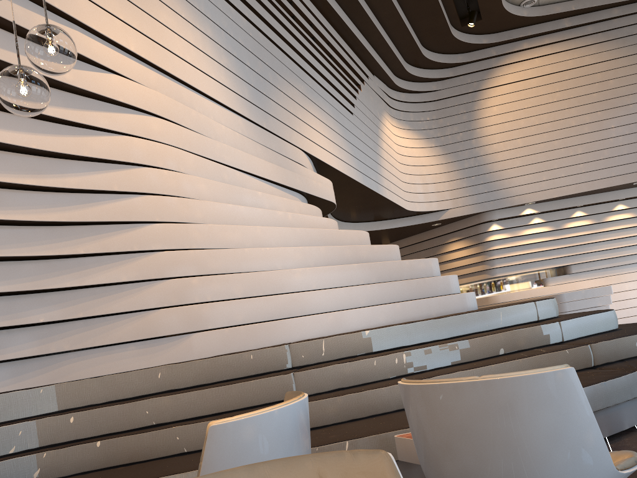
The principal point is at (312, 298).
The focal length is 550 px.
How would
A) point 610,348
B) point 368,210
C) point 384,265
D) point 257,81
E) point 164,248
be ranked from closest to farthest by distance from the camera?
point 164,248, point 610,348, point 384,265, point 257,81, point 368,210

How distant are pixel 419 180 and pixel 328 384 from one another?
25.6 feet

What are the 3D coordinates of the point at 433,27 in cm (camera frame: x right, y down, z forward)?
(208, -465, 943)

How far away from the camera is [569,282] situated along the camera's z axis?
39.2 ft

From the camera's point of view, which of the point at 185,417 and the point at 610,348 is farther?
the point at 610,348

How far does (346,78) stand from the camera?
799 centimetres

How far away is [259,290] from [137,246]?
2.87 ft

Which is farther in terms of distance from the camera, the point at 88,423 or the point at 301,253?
the point at 301,253

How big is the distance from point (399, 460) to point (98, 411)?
1.76 meters

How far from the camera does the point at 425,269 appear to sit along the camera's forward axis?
15.8 feet

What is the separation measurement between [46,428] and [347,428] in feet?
5.64

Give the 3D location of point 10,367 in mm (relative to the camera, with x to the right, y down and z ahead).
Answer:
(-1725, 396, 3141)

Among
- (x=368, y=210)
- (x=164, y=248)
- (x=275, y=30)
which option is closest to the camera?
(x=164, y=248)

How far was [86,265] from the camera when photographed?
128 inches

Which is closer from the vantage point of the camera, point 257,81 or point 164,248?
point 164,248

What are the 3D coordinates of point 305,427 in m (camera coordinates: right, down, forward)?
(-0.02, 0.41, 1.76)

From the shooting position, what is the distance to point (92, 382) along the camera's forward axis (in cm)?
328

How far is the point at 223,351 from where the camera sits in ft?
11.7

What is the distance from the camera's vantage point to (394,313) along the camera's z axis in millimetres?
4255

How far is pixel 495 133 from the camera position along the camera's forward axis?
34.7 feet

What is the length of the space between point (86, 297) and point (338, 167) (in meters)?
4.27

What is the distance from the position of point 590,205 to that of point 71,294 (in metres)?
10.5

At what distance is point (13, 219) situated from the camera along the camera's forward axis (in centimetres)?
292
